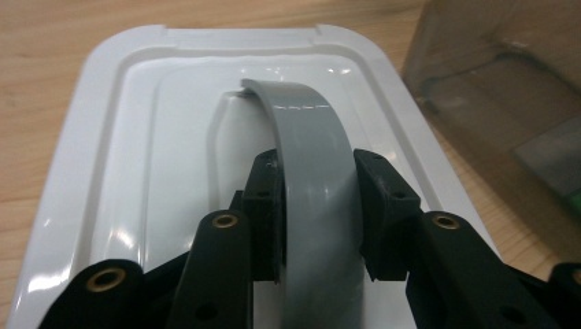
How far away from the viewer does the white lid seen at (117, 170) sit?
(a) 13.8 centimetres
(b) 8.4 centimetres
a
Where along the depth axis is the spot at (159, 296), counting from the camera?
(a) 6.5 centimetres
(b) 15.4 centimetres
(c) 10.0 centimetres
a
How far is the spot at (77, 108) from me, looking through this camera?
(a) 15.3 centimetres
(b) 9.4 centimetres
a
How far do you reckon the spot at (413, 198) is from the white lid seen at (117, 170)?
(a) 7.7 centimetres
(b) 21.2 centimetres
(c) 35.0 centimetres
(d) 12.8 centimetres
d
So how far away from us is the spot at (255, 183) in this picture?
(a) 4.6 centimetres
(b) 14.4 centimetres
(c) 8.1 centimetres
c
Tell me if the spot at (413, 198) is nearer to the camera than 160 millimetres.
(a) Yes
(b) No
a
